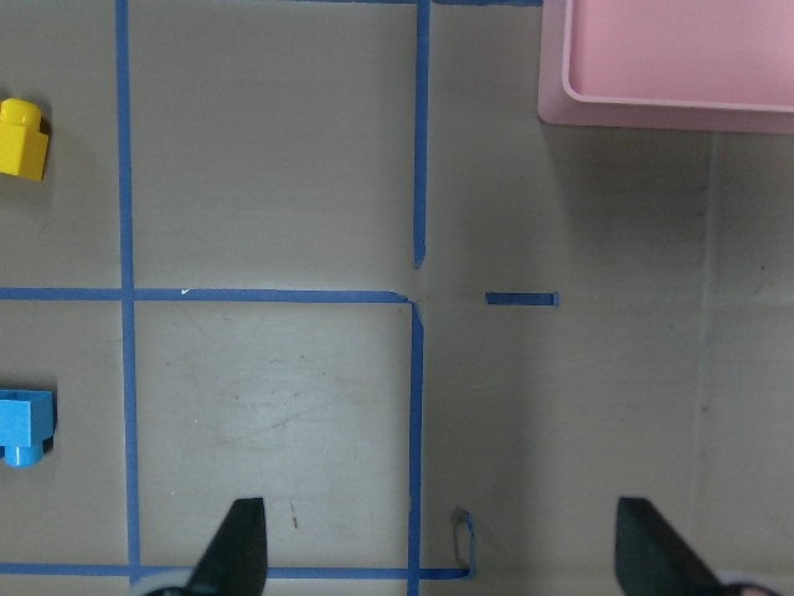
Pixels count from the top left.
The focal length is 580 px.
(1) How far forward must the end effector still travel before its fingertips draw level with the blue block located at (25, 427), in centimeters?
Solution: 28.4 cm
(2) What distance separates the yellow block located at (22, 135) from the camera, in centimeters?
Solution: 43.5 cm
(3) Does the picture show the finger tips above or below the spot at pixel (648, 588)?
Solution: above
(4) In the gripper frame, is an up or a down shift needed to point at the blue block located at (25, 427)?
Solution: down
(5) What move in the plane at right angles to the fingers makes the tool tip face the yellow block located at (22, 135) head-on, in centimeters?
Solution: left 30.1 cm, up 15.0 cm
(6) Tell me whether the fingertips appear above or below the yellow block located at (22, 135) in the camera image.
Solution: below
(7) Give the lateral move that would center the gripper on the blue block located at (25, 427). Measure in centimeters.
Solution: left 31.1 cm
